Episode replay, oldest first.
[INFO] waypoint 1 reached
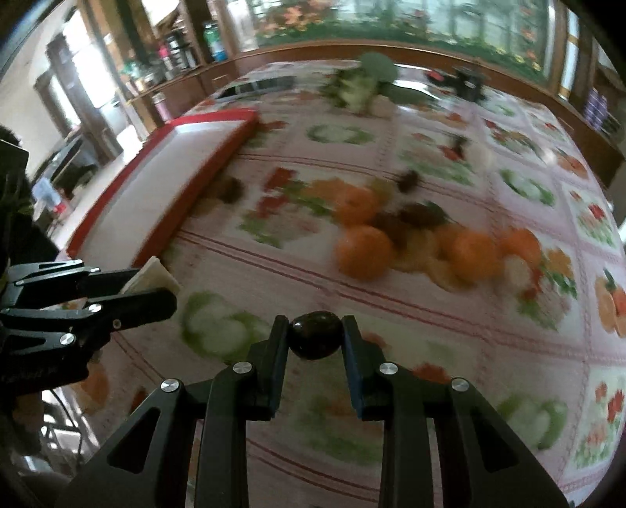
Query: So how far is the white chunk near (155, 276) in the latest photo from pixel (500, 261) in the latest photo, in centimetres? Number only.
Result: 21.4
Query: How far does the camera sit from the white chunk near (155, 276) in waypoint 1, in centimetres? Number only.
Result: 11.2
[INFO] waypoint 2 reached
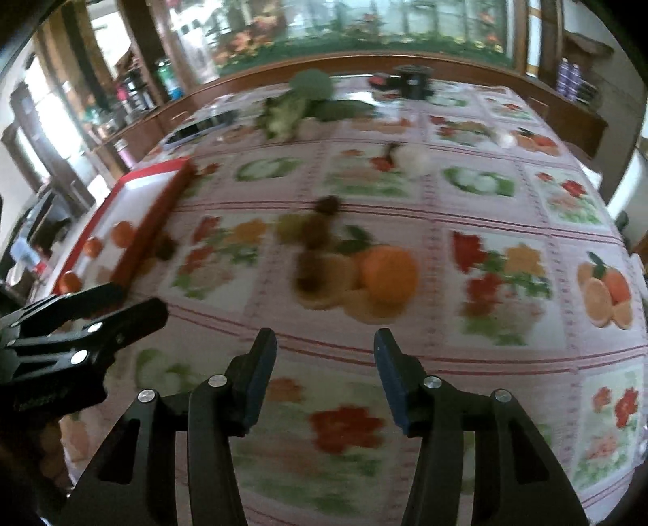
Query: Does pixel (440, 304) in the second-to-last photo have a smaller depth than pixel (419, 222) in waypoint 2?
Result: Yes.
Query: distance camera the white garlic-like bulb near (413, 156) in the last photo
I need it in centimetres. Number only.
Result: 20.3
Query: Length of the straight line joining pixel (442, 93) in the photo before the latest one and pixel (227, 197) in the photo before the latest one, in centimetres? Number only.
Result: 42.3
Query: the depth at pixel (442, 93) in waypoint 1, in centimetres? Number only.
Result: 31.8
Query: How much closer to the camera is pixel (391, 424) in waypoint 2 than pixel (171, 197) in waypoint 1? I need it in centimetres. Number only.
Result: 12.8
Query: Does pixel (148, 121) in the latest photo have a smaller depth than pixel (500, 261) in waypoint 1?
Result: No.
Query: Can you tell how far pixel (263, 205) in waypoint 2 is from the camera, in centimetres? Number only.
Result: 23.4
